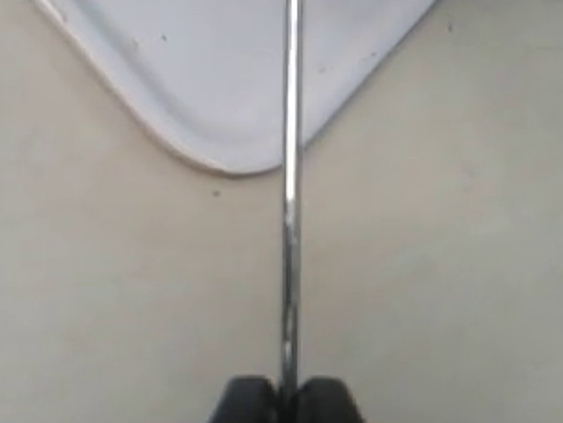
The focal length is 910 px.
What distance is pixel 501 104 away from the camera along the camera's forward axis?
12.21 inches

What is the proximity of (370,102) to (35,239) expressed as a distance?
0.378ft

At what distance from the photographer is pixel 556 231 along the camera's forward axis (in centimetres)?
31.1

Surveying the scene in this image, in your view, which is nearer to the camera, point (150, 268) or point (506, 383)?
point (150, 268)

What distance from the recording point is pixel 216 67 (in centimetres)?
23.9

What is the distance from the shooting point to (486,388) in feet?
0.887

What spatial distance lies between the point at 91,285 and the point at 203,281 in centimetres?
3.0

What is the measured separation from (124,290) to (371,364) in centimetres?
7.5

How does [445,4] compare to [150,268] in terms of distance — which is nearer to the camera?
[150,268]

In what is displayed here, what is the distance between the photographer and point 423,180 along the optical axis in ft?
0.911

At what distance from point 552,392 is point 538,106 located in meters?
0.101

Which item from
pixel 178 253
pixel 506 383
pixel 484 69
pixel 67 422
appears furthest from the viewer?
pixel 484 69

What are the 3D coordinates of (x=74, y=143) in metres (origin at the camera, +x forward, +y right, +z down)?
(0.210, -0.048, -0.016)

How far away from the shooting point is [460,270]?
0.277 meters

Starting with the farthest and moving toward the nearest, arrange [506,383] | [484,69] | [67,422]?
[484,69]
[506,383]
[67,422]

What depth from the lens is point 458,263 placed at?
27.7cm

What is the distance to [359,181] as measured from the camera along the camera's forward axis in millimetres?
261

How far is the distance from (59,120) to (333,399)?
0.124 metres

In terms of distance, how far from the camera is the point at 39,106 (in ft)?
0.681

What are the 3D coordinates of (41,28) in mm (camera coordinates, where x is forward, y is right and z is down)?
(212, -56, -43)

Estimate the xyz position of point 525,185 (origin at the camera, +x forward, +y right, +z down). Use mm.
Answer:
(307, 82, -9)

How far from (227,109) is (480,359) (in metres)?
0.108

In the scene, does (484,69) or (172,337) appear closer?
(172,337)
